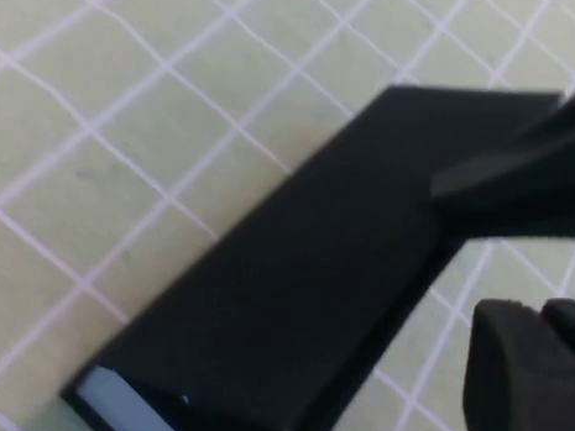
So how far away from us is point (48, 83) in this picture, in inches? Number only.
10.7

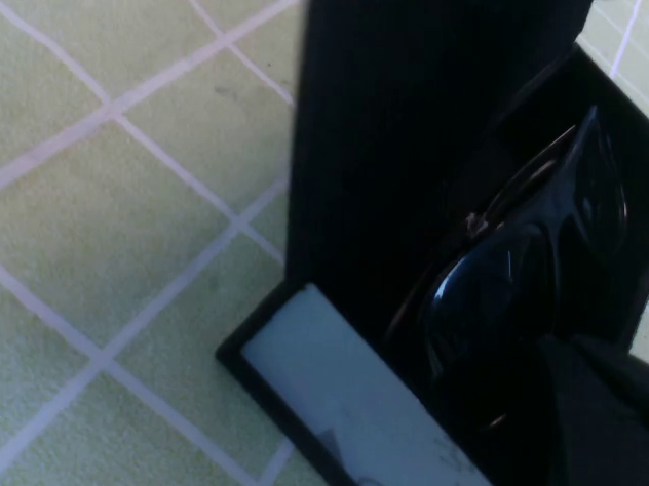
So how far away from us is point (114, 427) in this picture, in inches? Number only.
4.5

